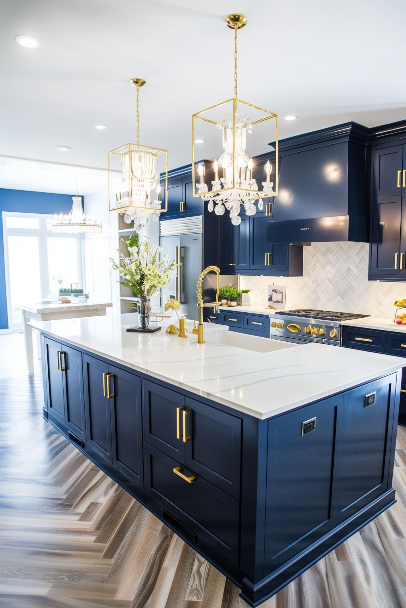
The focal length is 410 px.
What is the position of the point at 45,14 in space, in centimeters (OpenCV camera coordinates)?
(-85, -157, 220)

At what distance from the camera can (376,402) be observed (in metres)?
2.22

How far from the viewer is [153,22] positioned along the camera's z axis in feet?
7.43

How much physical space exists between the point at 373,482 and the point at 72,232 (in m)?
6.73

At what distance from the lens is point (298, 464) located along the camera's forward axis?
6.01ft

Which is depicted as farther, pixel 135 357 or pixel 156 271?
pixel 156 271

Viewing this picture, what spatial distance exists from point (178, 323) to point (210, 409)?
1646 millimetres

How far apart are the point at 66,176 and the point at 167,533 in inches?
256

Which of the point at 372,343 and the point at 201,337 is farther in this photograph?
the point at 372,343

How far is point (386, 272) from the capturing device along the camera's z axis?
3969 mm

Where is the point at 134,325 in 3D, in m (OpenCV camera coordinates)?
(-0.60, 0.19, 3.58)

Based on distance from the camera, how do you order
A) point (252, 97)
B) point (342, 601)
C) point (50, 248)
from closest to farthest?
point (342, 601) → point (252, 97) → point (50, 248)

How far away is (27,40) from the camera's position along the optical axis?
2453mm

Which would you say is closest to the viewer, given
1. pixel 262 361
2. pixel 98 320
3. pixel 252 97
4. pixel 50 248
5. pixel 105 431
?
pixel 262 361

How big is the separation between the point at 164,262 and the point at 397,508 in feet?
7.49

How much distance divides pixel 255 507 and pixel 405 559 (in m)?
0.97

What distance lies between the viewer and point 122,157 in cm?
307

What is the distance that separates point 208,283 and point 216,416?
3745 millimetres

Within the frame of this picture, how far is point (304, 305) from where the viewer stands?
200 inches

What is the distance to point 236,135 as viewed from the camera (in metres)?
2.41

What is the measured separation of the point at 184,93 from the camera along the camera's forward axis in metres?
3.23

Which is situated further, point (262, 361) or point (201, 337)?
point (201, 337)

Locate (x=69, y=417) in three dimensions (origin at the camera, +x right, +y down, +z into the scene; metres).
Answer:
(-1.09, 0.93, 3.34)
